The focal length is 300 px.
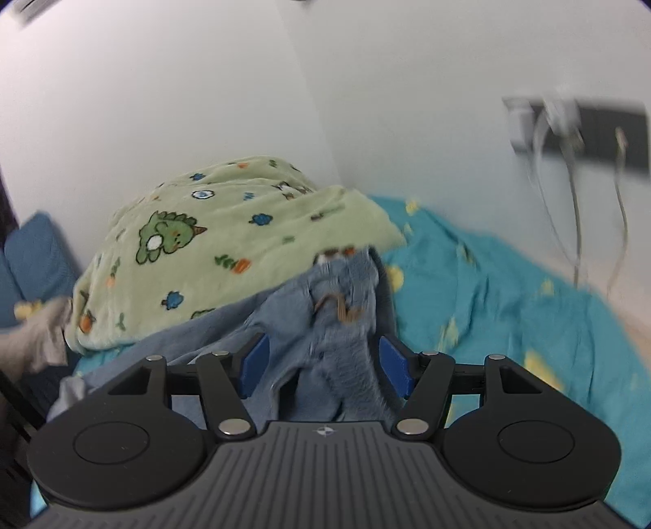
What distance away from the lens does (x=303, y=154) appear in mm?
1187

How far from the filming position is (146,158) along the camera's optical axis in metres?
0.990

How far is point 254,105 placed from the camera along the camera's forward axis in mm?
1056

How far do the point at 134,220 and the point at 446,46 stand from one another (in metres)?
0.858

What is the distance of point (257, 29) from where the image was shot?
929 mm

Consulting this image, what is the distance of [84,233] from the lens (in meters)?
0.984

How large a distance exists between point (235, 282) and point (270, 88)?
877 mm

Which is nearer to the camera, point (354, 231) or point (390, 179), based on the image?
point (354, 231)

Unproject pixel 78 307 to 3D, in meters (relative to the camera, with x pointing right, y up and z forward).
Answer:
(-0.666, -0.111, 0.605)

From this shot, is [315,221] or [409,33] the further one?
[315,221]

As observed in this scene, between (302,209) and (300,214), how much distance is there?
0.027 meters

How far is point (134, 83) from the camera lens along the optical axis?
0.859 metres

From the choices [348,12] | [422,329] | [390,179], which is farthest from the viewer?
[390,179]

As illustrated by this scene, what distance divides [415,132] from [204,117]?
0.828 metres

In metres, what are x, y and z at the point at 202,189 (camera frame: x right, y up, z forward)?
(-0.360, 0.219, 0.805)

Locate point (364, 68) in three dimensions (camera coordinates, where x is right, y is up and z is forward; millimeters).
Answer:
(96, 514, 669)

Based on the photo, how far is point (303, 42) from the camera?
89.5 centimetres

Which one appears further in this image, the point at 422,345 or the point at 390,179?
the point at 390,179

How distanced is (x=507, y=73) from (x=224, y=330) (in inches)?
23.20

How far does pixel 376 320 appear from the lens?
354mm

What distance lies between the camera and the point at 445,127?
20.68 inches

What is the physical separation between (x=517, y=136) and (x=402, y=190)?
481 millimetres

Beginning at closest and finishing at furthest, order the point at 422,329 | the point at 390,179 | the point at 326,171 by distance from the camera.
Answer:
1. the point at 422,329
2. the point at 390,179
3. the point at 326,171
